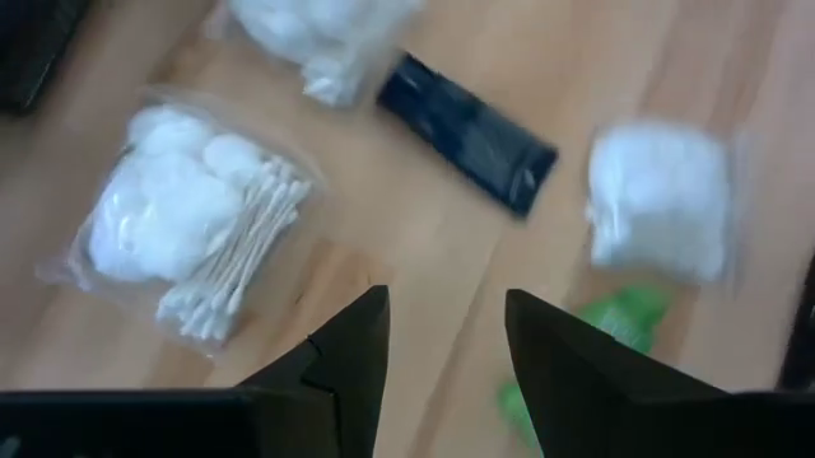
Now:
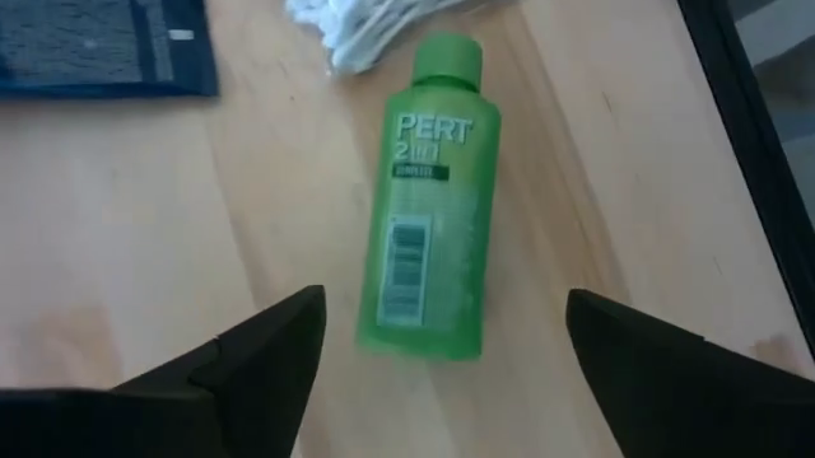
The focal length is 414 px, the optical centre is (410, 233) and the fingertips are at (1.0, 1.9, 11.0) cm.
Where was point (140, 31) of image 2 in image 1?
[515, 165]
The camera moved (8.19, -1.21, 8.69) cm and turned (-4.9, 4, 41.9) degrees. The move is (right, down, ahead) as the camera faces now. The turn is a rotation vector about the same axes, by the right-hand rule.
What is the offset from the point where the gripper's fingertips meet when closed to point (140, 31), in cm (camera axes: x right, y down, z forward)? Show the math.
In image 1: (515, 165)
Lens distortion: small
With the camera's turn undone = (515, 165) rotated by (4.9, -4, -41.9) degrees = (404, 88)
Shift in x = 404 - 140 = 264 px
Pixels from centre = 404 - 410 = -6 px
Depth = (focal length * move right - pixels from centre * move ahead) / shift = (414 * 8.19 - (-6) * 8.69) / 264 = (3390.66 - (-52.14)) / 264 = 3442.8 / 264 = 13.0 cm
Right of the camera ~ -8.6 cm
Down from the camera ~ -6.5 cm
From the fingertips = (right, down, depth) - fingertips = (-8.6, -6.5, 13.0) - (1.0, 1.9, 11.0) = (-9.6, -8.4, 2.0) cm
Between the fingers? no
